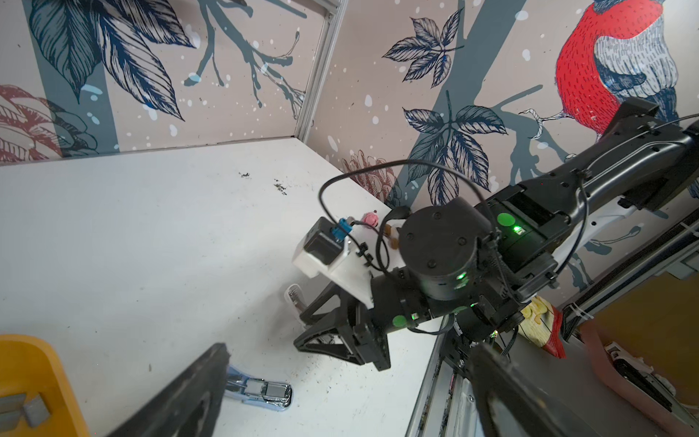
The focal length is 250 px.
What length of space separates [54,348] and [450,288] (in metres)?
0.409

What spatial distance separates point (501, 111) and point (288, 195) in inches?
22.56

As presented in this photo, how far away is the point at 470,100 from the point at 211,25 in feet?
2.135

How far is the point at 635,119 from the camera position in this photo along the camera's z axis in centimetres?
28.2

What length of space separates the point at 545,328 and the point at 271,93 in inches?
37.50

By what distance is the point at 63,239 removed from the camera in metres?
0.347

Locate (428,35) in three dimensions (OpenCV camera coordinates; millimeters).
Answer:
(208, -452, 645)

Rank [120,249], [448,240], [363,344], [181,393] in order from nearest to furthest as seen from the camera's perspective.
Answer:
[181,393] → [448,240] → [363,344] → [120,249]

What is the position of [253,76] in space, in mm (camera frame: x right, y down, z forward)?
(-279, -384, 705)

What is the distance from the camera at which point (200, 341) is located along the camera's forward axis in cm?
32.5

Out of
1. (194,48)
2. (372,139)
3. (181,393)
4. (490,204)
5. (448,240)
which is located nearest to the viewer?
(181,393)

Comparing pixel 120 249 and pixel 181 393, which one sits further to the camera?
pixel 120 249

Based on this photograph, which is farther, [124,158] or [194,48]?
[194,48]

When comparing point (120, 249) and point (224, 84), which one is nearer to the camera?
point (120, 249)

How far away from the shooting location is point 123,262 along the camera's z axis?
358 millimetres

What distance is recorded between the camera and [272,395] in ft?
0.987

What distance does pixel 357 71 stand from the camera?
0.789m

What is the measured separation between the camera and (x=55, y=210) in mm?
372

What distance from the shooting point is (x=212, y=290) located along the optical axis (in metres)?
0.380

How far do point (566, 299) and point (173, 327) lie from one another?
91.3 centimetres

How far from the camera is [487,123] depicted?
64.1 cm

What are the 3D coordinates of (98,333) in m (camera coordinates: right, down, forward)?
(-0.293, 0.125, 0.289)

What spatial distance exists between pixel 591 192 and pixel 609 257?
56.6 centimetres
